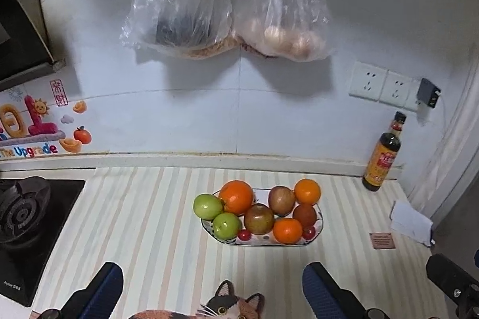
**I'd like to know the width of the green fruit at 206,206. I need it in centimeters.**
Roughly 5.9 cm.

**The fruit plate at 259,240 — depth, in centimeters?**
I'd say 48.7 cm.

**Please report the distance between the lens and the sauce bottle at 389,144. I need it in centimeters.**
The camera is 47.5 cm from the sauce bottle at 389,144.

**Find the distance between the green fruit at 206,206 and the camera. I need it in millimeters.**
The camera is 477 mm from the green fruit at 206,206.

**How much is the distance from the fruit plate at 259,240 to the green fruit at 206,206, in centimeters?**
About 13.0 cm.

